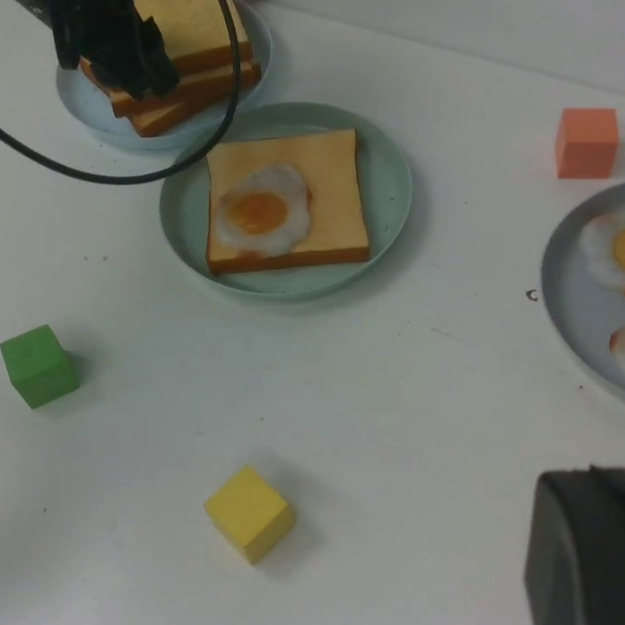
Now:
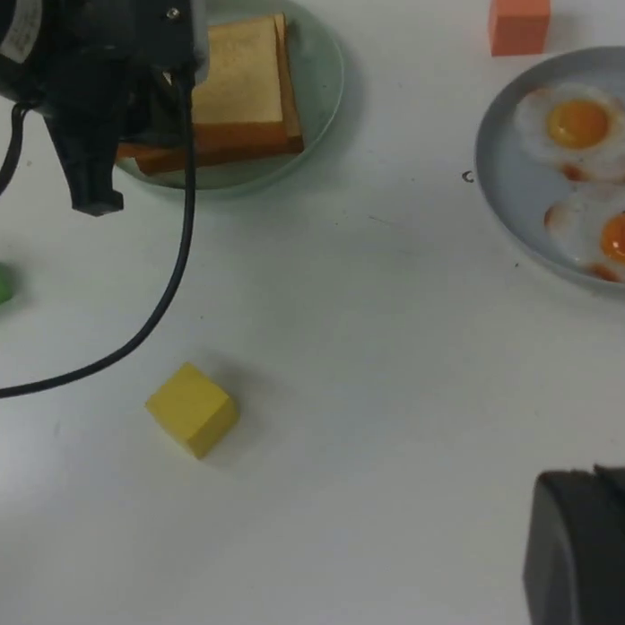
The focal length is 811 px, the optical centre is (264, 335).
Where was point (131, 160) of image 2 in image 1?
[203, 260]
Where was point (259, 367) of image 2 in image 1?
[317, 474]
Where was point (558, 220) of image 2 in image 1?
[623, 344]
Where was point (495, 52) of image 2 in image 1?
[562, 174]
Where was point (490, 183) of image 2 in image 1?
[556, 303]
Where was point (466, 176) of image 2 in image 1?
[530, 294]
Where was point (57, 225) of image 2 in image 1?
[130, 318]
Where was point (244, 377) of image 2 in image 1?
[301, 483]
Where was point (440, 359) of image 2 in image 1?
[501, 479]
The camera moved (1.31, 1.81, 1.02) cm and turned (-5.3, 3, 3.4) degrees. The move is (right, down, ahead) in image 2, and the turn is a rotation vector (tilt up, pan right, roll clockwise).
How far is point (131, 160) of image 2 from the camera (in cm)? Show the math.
Same point in image 1: (203, 260)
Lens distortion: small
With the camera's turn undone = (203, 260) rotated by (5.3, -3, -3.4) degrees = (152, 188)
Disparity in y = 188 - 160 = 28 px
Pixels from centre = 188 - 335 = -147 px
Depth = (focal length * move down - pixels from centre * move ahead) / disparity = (811 * 1.81 - (-147) * 1.02) / 28 = (1467.91 - (-149.94)) / 28 = 1617.85 / 28 = 57.8 cm
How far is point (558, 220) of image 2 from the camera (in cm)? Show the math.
Same point in image 1: (623, 344)
Lens distortion: small
With the camera's turn undone = (623, 344) rotated by (5.3, -3, -3.4) degrees = (572, 250)
Disparity in y = 250 - 220 = 30 px
Pixels from centre = 250 - 335 = -85 px
Depth = (focal length * move down - pixels from centre * move ahead) / disparity = (811 * 1.81 - (-85) * 1.02) / 30 = (1467.91 - (-86.7)) / 30 = 1554.61 / 30 = 51.8 cm
